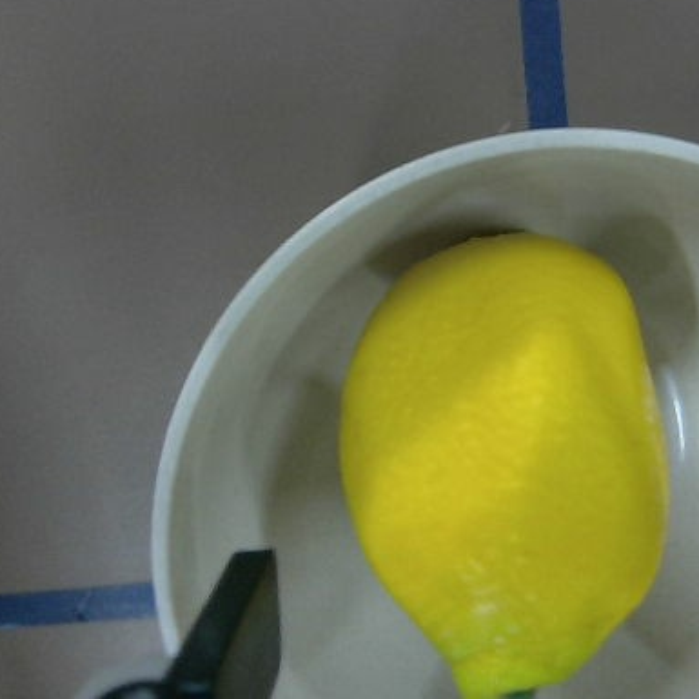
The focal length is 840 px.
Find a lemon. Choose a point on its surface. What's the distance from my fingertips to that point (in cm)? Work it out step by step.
Where the fingertips would meet: at (517, 567), depth ≈ 16.0 cm
Lemon: at (502, 443), depth ≈ 16.2 cm
Forward = object depth − fingertip depth = 16.2 − 16.0 = 0.2 cm
Right of the fingertips ≈ -0.3 cm
Down from the fingertips ≈ -2.3 cm
Total distance = √(forward² + right² + down²) = √(0.2² + (-0.3)² + (-2.3)²) = 2.3 cm
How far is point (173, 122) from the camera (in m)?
0.218
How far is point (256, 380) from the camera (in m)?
0.184
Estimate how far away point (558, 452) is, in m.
0.163
